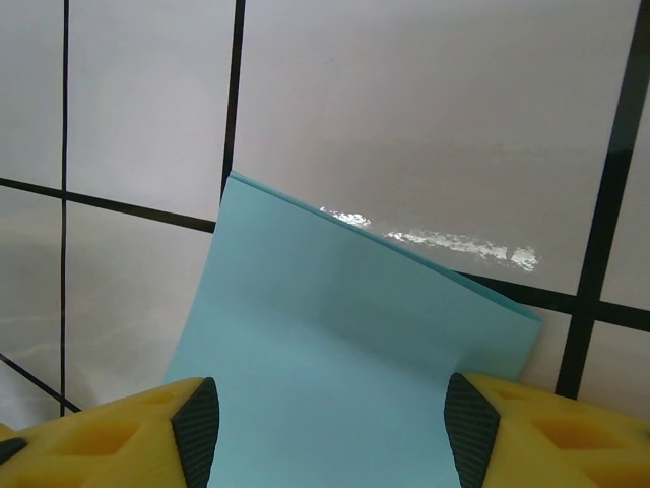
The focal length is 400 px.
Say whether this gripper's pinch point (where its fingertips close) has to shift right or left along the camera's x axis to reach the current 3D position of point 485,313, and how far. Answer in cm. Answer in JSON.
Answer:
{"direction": "right", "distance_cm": 3.4}

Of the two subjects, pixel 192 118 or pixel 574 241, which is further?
pixel 192 118

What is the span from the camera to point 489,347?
89 millimetres

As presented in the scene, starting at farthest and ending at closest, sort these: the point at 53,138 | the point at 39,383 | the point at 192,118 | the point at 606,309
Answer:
1. the point at 39,383
2. the point at 53,138
3. the point at 192,118
4. the point at 606,309

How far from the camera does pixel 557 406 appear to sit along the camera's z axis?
72mm

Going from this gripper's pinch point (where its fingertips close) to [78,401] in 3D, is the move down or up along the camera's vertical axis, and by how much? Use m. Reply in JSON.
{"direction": "down", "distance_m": 0.037}

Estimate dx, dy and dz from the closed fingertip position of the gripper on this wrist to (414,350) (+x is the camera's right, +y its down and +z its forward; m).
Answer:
(0.020, -0.009, 0.005)

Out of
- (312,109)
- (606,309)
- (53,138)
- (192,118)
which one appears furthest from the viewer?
(53,138)

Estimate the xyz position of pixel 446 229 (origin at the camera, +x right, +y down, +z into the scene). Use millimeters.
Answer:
(28, -4, 92)

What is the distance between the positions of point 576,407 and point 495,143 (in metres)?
0.053

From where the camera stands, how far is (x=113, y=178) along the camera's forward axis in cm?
15.8

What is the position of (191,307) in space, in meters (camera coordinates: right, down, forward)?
(-0.046, 0.021, 0.140)

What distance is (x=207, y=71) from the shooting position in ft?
0.416

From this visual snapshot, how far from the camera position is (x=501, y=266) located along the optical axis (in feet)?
0.284

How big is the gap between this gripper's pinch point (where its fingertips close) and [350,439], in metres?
0.025

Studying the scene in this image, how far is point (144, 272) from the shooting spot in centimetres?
15.2

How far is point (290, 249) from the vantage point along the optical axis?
11.5 cm

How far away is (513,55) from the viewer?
3.23 inches

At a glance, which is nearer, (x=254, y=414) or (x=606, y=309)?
(x=606, y=309)

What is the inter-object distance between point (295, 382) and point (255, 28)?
0.104 metres

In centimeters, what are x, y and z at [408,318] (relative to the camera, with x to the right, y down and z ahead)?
(2.1, 1.7, 9.8)

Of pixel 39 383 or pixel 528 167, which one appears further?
pixel 39 383

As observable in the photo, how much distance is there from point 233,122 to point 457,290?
8.2cm

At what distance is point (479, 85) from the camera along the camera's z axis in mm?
86

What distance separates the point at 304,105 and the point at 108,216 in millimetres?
101

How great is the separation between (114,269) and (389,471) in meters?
0.128

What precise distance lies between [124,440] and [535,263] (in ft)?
0.283
